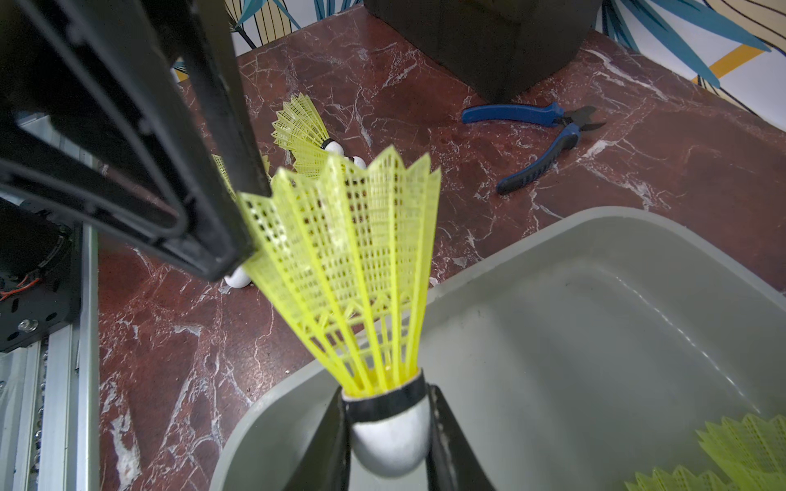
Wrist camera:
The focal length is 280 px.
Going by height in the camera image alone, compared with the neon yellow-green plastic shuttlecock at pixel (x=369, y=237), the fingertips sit lower.
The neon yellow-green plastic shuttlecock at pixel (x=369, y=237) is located 0.06 metres from the end effector's fingertips.
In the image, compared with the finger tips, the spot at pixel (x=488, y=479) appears lower.
